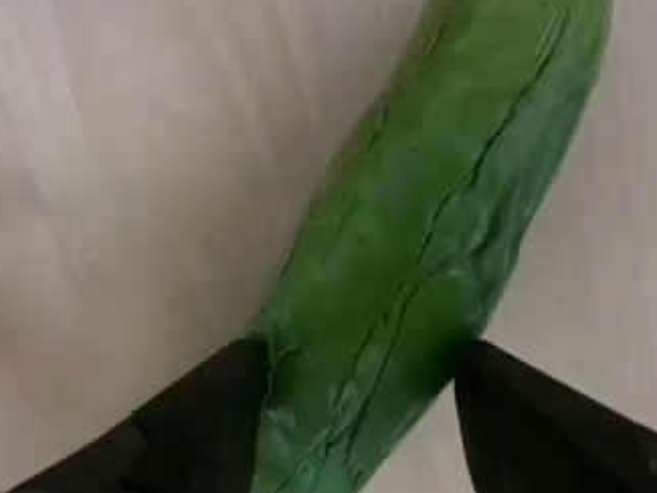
Distance from the fingertips to the green cucumber: thirty millimetres.
